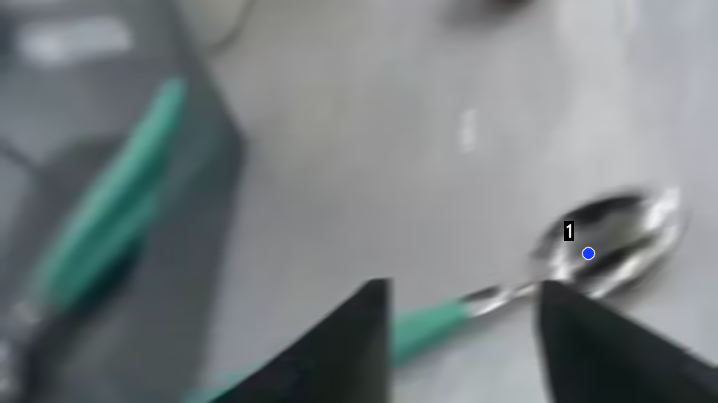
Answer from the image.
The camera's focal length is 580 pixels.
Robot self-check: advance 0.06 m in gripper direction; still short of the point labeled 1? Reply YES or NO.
YES
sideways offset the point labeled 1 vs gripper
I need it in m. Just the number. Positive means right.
0.055
